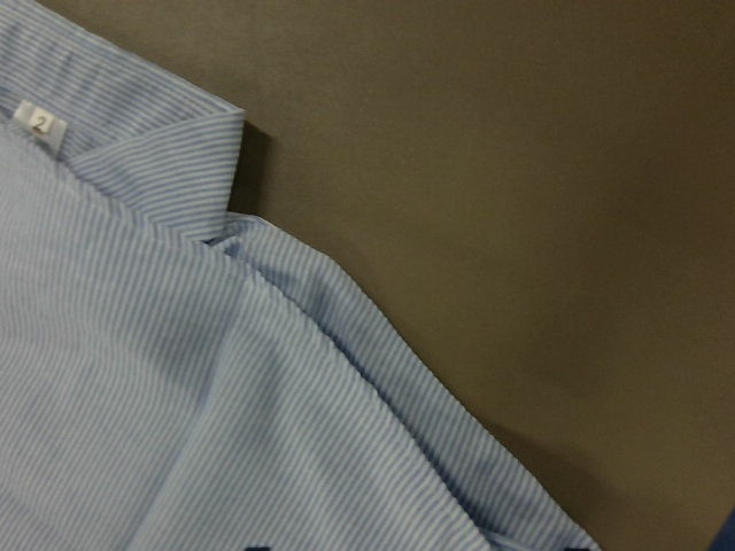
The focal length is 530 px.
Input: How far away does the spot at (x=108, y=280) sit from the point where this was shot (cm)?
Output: 20.1 centimeters
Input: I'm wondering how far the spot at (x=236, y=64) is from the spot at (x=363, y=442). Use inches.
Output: 5.9 inches
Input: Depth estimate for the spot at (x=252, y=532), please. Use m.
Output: 0.186 meters
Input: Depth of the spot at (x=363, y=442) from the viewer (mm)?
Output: 188 millimeters
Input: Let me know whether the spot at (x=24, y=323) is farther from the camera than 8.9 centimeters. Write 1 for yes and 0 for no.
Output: 1
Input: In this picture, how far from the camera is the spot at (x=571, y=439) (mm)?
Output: 178 millimeters
